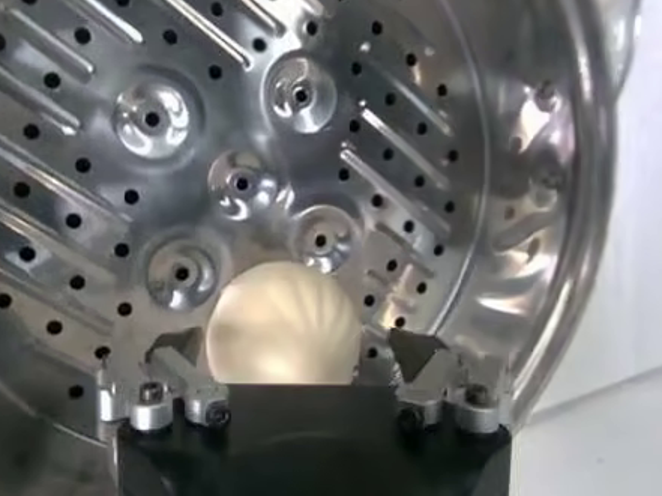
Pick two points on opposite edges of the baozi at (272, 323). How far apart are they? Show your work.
True span ≈ 7.4 cm
Endpoints: (209, 323), (358, 323)
Span in pixels = 358 − 209 = 149 px
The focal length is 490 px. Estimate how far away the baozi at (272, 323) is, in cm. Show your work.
Depth = focal length × true span ÷ span in pixels = 490 × 7.4 ÷ 149 = 24.3 cm
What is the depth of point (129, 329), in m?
0.235
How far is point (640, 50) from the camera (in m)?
0.481
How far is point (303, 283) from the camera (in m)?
0.243
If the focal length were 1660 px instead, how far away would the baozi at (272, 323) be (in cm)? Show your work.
Depth = focal length × true span ÷ span in pixels = 1660 × 7.4 ÷ 149 = 82.4 cm
